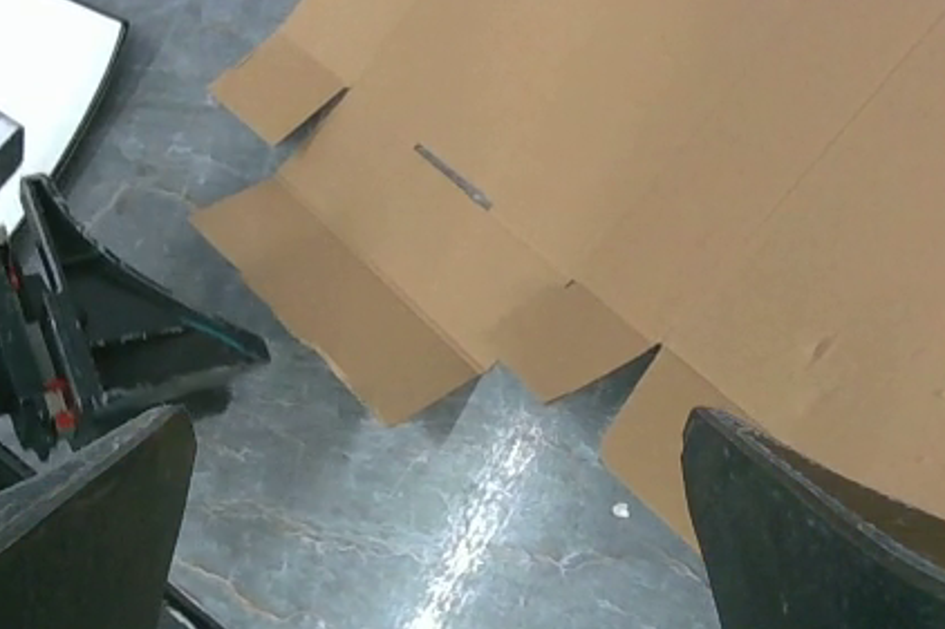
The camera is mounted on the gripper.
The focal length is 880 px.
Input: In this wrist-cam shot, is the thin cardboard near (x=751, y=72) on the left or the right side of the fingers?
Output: right
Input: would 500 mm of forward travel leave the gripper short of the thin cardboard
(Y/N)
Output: N
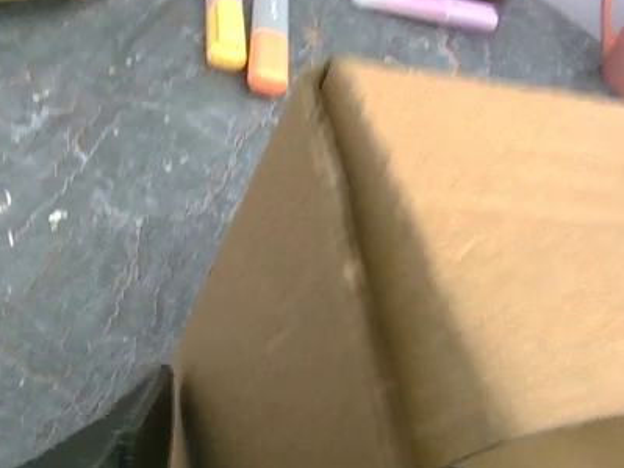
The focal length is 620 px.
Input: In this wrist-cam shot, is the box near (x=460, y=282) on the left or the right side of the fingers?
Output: right
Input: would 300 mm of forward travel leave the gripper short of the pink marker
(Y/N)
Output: Y
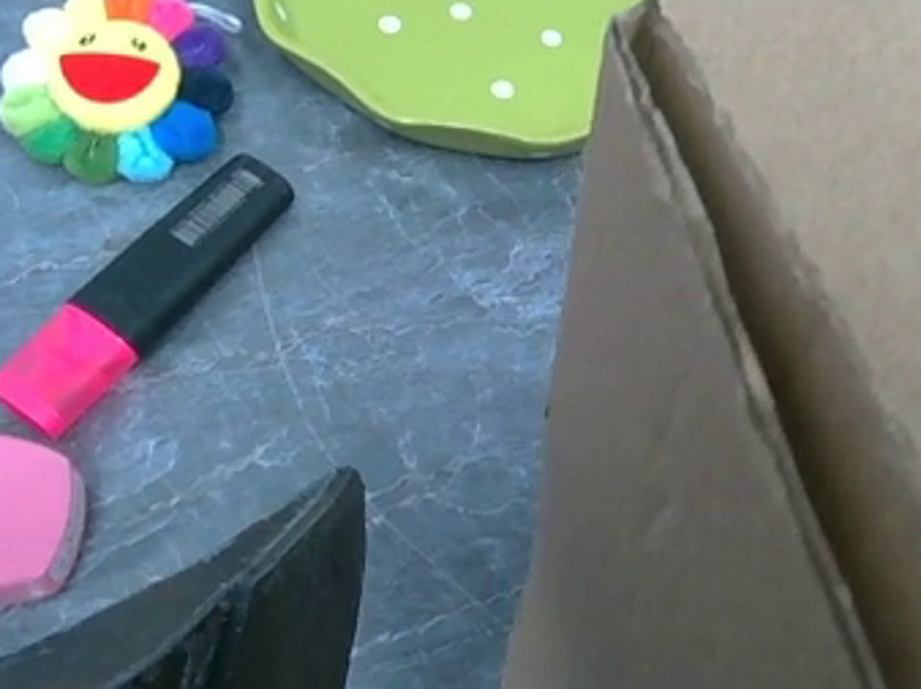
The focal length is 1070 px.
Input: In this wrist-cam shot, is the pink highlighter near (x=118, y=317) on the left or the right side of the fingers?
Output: left
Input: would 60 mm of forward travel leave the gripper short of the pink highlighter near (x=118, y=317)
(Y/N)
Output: Y
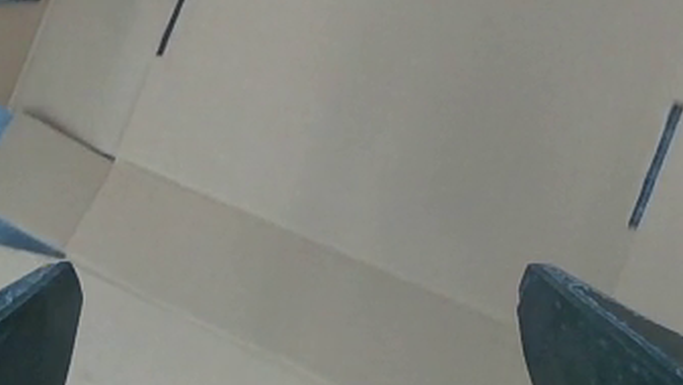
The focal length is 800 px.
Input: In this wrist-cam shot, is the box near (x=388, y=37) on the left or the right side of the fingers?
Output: right
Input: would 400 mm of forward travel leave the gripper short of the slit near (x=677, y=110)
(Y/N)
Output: N
